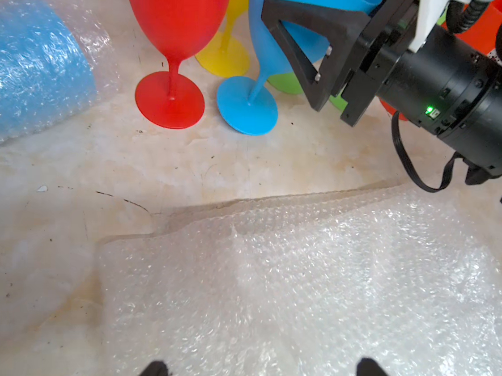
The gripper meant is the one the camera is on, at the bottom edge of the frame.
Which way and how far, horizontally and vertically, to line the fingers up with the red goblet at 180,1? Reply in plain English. 5.5 centimeters to the left and 11.2 centimeters up, then it's aligned.
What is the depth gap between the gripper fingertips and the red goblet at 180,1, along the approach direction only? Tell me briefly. Still 18.1 centimeters.
